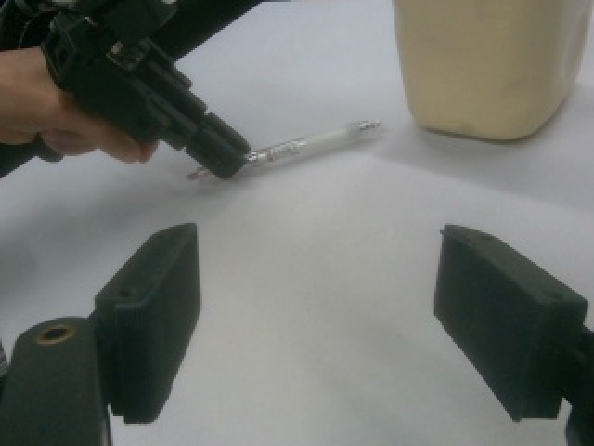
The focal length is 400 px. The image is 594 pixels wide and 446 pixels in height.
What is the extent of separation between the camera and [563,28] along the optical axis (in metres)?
0.20

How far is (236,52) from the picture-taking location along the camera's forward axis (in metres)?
0.50

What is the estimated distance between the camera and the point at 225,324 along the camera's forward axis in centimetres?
21.5

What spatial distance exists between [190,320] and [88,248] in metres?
0.26

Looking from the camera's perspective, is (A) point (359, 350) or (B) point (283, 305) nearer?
(A) point (359, 350)

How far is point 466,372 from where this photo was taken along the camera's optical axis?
0.534 feet

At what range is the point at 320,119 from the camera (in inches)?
12.94

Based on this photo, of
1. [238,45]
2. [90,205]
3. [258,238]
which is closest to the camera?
[258,238]

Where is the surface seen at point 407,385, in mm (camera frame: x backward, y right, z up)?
(-166, 45, -66)

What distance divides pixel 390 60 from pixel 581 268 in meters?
0.25

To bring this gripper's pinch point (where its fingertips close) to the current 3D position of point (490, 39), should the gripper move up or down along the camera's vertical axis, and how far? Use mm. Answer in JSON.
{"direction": "up", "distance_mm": 95}

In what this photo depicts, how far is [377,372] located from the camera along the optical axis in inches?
6.81

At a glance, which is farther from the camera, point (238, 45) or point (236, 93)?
point (238, 45)

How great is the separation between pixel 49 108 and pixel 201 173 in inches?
4.53

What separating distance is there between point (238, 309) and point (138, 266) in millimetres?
146

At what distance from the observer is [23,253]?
0.33 metres

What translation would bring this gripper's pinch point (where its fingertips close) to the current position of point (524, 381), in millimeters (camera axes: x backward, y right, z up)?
(40, 36, -22)

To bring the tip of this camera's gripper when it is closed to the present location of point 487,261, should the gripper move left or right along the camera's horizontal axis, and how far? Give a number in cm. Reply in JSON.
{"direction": "right", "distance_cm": 3.4}

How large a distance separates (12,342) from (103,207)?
0.13 m

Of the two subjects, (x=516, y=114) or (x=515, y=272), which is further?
(x=516, y=114)

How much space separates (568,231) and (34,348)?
0.21 m

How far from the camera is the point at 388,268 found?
8.20 inches

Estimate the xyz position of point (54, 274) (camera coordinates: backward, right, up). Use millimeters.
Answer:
(-294, -182, -38)

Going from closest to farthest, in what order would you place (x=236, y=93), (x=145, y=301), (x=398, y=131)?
(x=145, y=301) → (x=398, y=131) → (x=236, y=93)

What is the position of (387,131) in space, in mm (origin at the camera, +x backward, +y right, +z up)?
(-291, 64, 66)

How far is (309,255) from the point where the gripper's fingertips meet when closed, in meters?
0.12

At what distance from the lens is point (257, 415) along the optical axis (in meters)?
0.18
